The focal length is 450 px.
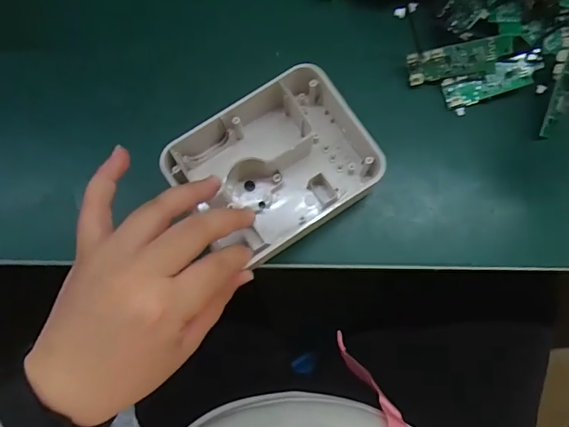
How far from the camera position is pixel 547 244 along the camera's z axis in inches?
13.15

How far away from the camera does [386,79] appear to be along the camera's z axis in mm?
355

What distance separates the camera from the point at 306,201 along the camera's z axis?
0.328 meters

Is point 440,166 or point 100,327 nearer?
point 100,327

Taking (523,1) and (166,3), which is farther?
(166,3)

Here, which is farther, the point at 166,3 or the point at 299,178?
the point at 166,3

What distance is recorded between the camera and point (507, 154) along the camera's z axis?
0.341 meters

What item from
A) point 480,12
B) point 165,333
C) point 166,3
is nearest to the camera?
point 165,333

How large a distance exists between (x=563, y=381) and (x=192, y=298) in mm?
598

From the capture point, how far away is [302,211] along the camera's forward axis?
327mm

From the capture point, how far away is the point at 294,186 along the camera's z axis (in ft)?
1.088

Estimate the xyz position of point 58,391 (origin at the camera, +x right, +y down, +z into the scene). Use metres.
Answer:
(-0.119, 0.093, 0.236)

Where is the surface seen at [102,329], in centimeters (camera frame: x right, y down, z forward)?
(-9.6, 6.2, 23.9)

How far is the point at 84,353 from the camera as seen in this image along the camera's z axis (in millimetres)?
241

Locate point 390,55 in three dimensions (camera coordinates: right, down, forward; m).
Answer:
(0.085, -0.126, 0.360)

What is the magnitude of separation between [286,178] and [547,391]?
536 mm

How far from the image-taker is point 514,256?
0.332m

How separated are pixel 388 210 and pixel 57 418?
243 millimetres

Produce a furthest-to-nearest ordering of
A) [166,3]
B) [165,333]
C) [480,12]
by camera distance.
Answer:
[166,3] → [480,12] → [165,333]

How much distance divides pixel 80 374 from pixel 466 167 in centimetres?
29.2

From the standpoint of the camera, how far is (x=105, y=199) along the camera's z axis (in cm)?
26.0

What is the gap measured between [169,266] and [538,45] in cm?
30.5

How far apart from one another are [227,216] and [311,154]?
3.78 inches
